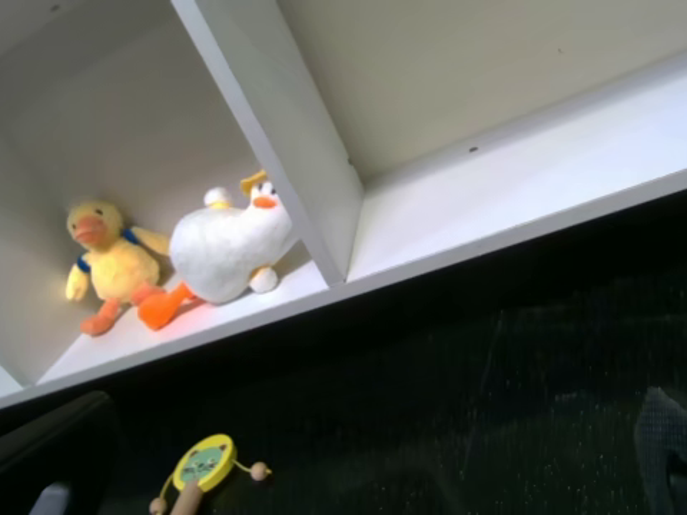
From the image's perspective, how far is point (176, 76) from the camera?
1.416 ft

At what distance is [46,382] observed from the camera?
1.360 ft

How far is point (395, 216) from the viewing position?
0.381 metres

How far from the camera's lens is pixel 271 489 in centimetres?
31.5

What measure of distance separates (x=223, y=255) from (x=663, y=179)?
28.7cm

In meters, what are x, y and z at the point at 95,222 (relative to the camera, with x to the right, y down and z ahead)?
(-0.242, -0.034, 0.455)

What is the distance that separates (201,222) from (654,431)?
0.325m

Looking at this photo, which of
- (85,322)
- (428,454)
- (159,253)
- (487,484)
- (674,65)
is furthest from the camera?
(159,253)

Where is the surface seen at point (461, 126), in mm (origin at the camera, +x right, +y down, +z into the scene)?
(115, -127, 457)

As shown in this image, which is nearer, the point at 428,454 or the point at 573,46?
the point at 428,454

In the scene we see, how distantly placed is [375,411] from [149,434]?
0.768ft

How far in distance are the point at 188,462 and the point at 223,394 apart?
85 mm

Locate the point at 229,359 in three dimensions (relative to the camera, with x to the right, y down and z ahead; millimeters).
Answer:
(-118, 106, 485)

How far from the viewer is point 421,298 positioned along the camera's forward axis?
1.398ft

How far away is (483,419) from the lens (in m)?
0.287

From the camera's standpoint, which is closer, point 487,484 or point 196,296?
point 487,484

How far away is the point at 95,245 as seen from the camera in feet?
1.517

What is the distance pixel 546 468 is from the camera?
24.5 cm

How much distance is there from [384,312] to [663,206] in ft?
0.812

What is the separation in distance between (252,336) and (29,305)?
0.215 m

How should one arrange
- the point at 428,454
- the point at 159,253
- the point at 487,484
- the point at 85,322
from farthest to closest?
1. the point at 159,253
2. the point at 85,322
3. the point at 428,454
4. the point at 487,484

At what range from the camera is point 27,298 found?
444 millimetres

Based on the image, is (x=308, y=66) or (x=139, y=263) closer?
(x=308, y=66)
